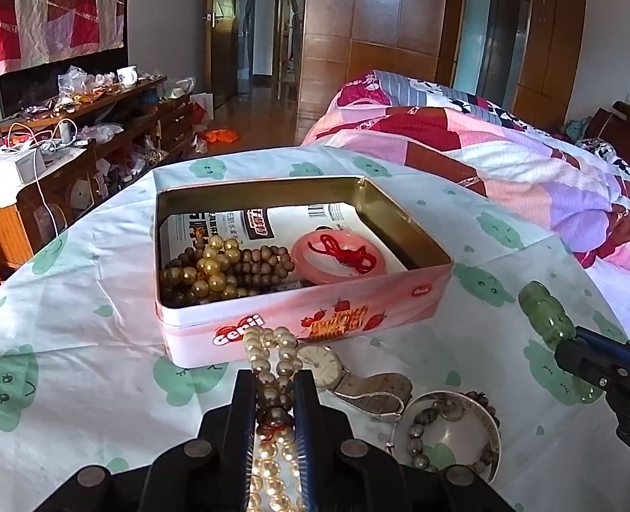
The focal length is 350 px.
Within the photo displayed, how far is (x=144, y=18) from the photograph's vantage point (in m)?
1.643

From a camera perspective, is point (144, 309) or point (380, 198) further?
point (380, 198)

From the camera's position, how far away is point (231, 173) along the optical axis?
0.393 metres

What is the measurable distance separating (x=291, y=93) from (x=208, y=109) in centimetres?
142.4

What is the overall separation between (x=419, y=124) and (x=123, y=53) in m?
1.611

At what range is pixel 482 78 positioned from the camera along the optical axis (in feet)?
10.241

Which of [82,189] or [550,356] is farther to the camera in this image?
[82,189]

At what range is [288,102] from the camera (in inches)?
145.44

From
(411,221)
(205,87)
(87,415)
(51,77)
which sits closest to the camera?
(87,415)

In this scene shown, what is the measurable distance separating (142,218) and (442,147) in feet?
2.475

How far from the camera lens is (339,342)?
0.219 metres

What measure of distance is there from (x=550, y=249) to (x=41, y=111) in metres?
1.558

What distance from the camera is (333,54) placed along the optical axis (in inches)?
106.22

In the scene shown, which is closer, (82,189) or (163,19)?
(82,189)

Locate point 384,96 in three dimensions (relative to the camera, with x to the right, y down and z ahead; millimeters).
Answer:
(293, -648, 1294)

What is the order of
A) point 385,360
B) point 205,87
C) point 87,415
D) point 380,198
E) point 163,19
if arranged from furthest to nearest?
point 205,87 → point 163,19 → point 380,198 → point 385,360 → point 87,415

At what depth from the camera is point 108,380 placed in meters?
0.161

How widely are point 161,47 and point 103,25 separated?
81.9 centimetres

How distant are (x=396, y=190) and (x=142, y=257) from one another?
0.297 metres

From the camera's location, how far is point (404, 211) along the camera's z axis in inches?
11.14

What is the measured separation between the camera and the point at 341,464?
6.9 centimetres

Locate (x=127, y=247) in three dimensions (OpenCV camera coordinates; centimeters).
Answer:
(-15.4, -1.0, 26.1)

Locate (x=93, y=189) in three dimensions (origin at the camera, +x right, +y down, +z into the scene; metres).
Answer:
(-0.871, -0.289, 1.178)
